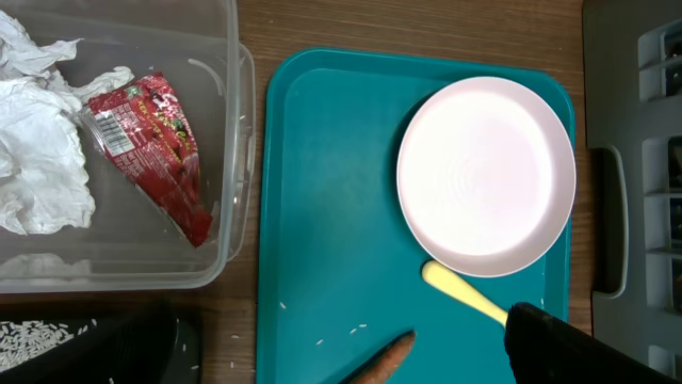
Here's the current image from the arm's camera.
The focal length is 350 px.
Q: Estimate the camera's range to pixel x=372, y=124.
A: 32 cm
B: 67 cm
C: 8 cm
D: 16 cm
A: A
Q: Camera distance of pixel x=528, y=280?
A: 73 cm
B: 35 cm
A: B
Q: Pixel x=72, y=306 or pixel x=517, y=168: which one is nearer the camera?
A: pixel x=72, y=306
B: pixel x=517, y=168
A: A
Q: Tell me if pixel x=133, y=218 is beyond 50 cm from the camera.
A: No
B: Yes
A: A
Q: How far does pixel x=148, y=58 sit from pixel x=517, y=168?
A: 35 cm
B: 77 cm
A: A
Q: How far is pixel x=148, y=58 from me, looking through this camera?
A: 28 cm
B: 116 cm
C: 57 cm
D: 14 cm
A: A
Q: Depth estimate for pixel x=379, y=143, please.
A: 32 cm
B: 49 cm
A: A
